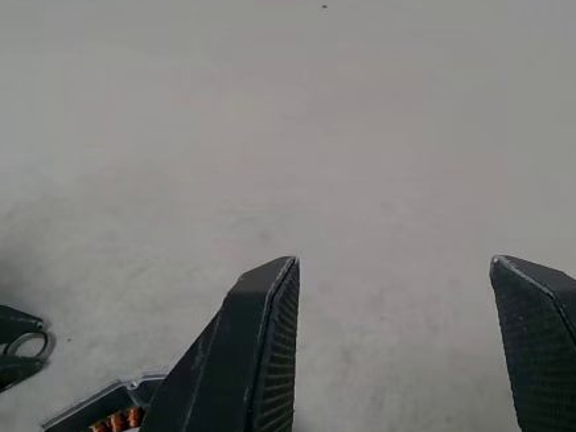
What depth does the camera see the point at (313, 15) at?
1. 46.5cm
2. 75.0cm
1
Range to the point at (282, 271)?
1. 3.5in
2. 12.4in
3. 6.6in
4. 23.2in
1
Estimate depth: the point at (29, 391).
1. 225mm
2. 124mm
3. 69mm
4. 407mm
1
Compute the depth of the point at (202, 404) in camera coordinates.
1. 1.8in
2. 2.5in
2
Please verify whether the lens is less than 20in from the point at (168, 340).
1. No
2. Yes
2
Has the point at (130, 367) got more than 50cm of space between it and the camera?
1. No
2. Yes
1
